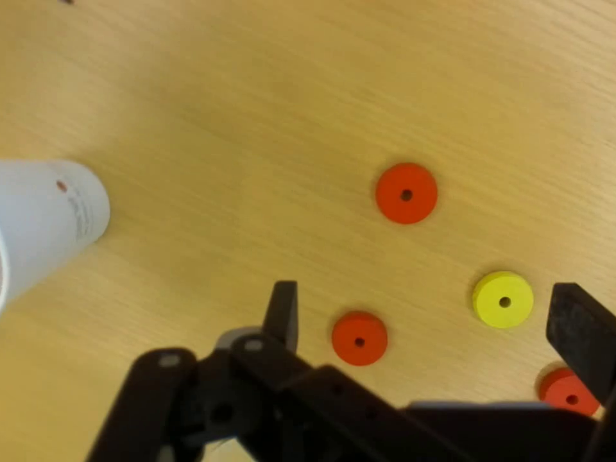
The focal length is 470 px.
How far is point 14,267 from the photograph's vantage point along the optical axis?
0.744 ft

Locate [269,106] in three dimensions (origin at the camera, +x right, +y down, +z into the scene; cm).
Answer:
(-2.3, -7.7, 29.2)

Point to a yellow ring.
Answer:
[503, 299]

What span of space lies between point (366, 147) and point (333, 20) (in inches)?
2.97

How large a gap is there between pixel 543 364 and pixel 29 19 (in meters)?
0.397

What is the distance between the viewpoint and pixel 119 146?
316 mm

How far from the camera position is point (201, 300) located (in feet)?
1.098

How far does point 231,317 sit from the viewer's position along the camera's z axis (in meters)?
0.334

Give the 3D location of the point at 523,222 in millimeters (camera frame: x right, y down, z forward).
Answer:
(133, -5, 283)

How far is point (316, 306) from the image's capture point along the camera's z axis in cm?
32.1

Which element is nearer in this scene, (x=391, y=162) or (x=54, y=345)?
(x=391, y=162)

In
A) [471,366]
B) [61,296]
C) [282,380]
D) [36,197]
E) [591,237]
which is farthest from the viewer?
[61,296]

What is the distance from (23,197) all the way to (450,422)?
0.233 meters

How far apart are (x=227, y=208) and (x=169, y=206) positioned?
0.040m

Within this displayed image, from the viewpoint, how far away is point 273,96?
11.43 inches

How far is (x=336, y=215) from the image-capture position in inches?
11.92

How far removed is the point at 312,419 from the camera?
0.087 meters
